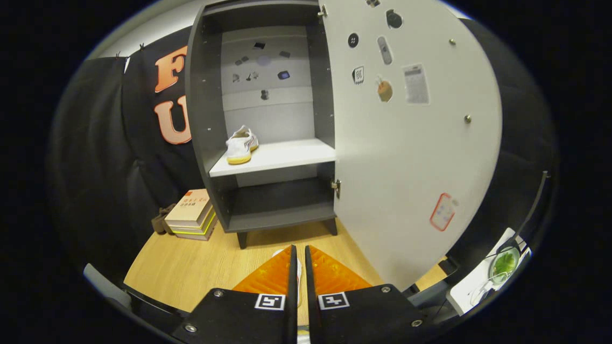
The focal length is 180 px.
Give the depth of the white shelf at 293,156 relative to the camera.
Approximately 46.4 cm
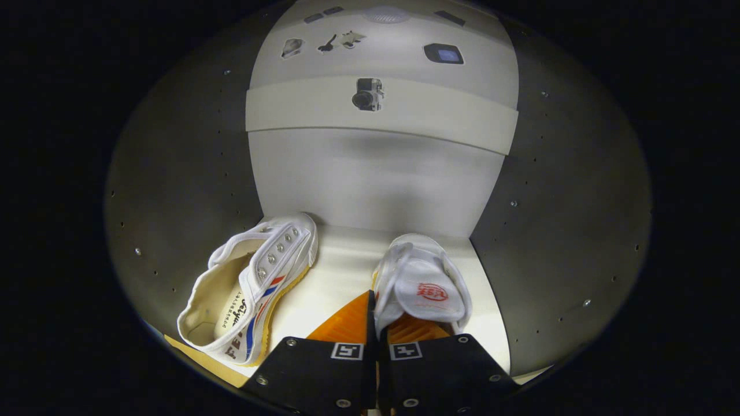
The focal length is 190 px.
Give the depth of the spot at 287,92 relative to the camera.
Approximately 15.9 cm
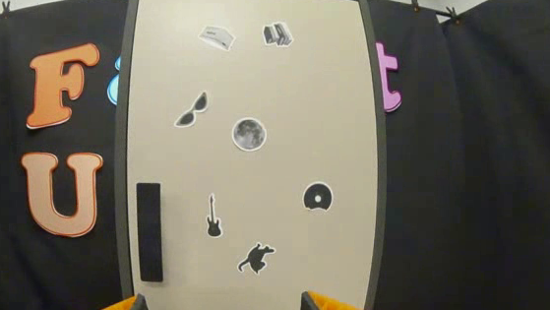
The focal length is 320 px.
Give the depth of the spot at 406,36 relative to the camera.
Approximately 121.4 cm
